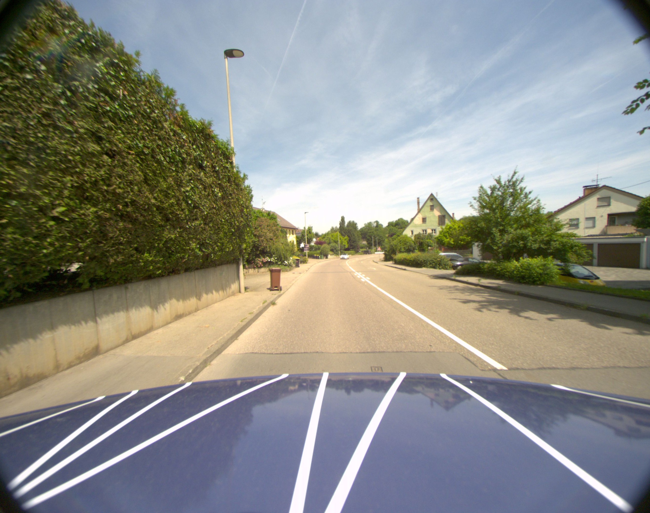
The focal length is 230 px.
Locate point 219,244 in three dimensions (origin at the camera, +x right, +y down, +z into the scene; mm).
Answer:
(-2894, -383, 6183)

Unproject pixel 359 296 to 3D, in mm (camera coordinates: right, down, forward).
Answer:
(1155, 1271, 7826)

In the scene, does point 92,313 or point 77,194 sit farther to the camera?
point 92,313

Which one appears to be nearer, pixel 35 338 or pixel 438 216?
pixel 35 338

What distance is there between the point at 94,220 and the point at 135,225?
57 cm

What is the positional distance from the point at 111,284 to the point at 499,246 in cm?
1515

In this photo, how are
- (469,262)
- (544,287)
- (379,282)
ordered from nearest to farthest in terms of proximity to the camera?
(544,287) < (379,282) < (469,262)

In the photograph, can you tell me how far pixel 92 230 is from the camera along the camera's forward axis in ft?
9.39

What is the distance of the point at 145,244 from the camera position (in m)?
3.73

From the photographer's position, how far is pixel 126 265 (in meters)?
3.48

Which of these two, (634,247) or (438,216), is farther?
(438,216)

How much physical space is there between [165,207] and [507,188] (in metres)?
12.3

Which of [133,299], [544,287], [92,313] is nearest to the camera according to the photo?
[92,313]

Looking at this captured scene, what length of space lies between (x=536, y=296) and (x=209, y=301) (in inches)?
372

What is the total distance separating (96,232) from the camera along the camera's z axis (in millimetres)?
2926

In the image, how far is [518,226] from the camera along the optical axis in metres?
10.5

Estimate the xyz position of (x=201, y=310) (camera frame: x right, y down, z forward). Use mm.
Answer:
(-3226, 1323, 5889)

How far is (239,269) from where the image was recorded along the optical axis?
819 cm

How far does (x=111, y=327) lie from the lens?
3432 millimetres

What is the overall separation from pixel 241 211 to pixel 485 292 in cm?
872

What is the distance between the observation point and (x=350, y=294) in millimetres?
8135

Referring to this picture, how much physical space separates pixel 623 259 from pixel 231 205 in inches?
1172

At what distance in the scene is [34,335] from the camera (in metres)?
2.53
